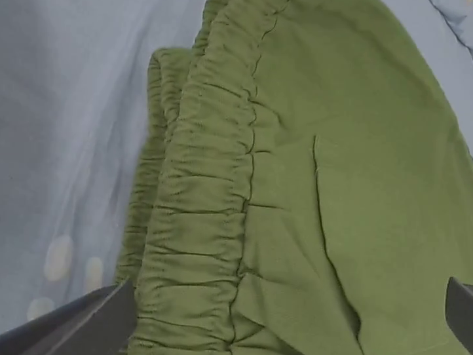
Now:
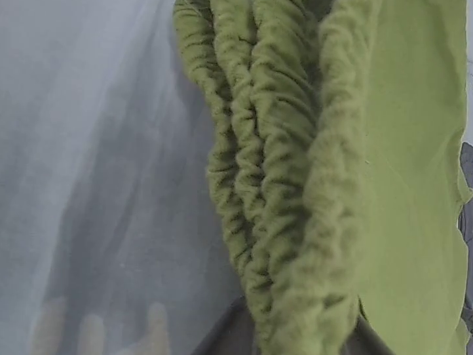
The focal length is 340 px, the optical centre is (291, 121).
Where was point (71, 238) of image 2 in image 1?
[74, 201]
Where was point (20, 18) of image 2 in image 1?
[40, 69]
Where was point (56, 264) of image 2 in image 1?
[64, 216]
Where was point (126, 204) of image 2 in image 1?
[113, 181]
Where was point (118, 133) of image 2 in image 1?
[106, 135]
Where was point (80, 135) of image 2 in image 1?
[81, 137]
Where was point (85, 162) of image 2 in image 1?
[84, 154]
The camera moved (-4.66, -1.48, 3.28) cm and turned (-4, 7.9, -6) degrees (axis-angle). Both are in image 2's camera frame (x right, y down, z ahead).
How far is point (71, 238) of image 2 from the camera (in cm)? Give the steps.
Same point in image 1: (74, 201)
Lens distortion: too large to triangulate
Depth: about 6.9 cm
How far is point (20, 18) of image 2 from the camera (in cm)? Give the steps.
Same point in image 1: (40, 69)
Lens distortion: too large to triangulate
Depth: about 6.5 cm
